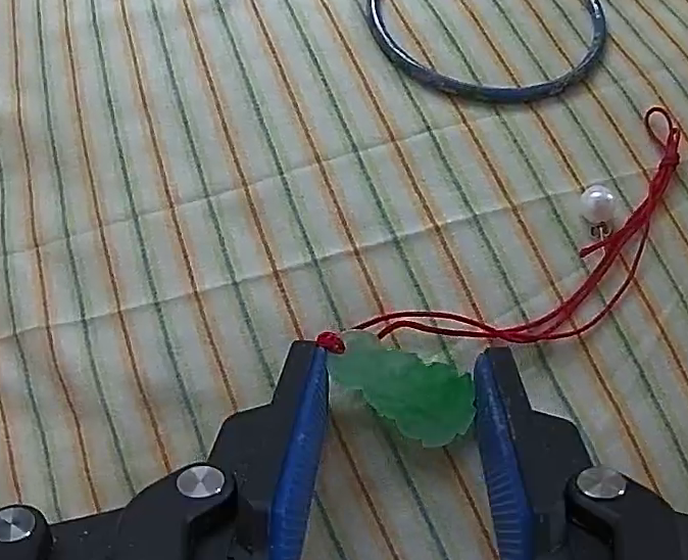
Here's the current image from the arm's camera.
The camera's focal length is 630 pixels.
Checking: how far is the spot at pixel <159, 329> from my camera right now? Roughly 13.5 cm.
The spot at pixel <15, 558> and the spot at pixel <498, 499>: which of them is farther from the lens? The spot at pixel <498, 499>.
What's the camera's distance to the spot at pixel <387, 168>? Roughly 14.7 cm.
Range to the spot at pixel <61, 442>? Roughly 12.7 cm.
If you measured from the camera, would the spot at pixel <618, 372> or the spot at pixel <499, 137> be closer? The spot at pixel <618, 372>.
